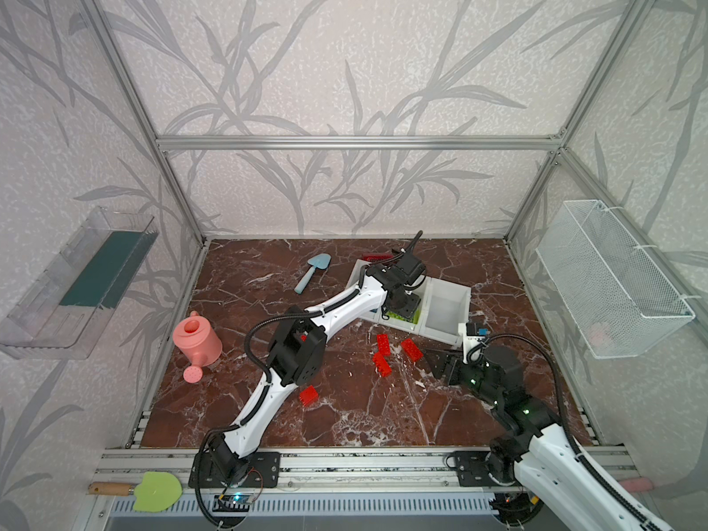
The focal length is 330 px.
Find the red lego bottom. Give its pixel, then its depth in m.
(309, 395), 0.840 m
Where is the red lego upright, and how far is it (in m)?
(384, 348), 0.929 m
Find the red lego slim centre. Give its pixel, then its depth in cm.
(381, 363), 89.4 cm
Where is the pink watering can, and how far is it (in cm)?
(195, 334), 85.0 cm
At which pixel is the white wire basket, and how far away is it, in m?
(599, 298), 0.815 m
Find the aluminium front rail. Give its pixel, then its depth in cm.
(322, 469), 76.4 cm
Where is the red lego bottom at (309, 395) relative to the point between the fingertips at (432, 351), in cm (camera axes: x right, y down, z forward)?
-31.0, 12.0, 2.2
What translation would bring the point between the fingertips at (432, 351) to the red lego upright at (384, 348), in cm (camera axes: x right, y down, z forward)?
-10.5, 2.0, 11.1
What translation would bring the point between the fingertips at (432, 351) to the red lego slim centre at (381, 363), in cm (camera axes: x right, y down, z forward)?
-11.9, 5.2, 7.6
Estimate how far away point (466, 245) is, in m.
1.212
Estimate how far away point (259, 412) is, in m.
0.615
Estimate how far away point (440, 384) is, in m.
0.881
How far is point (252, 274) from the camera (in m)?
1.126
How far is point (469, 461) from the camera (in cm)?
75.6
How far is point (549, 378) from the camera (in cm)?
89.7
